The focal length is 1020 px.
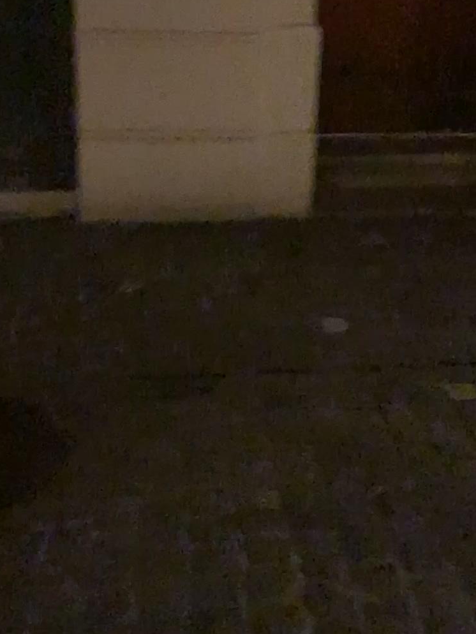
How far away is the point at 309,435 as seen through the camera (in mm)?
2643

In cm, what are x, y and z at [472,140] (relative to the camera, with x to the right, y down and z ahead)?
(109, -82, 467)

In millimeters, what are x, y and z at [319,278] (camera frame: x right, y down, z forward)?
(286, -137, 3581)

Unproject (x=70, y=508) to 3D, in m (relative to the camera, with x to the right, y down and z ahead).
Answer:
(-0.38, 0.43, 2.33)

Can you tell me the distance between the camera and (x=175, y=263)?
144 inches

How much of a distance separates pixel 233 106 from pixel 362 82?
2.88ft

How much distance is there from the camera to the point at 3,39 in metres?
3.93

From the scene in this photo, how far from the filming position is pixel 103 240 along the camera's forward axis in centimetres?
381

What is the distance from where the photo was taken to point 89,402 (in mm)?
2788

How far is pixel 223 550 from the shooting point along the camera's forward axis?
85.7 inches

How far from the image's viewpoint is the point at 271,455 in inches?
101

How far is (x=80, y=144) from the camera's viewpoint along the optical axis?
151 inches

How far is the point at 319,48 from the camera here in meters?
4.40
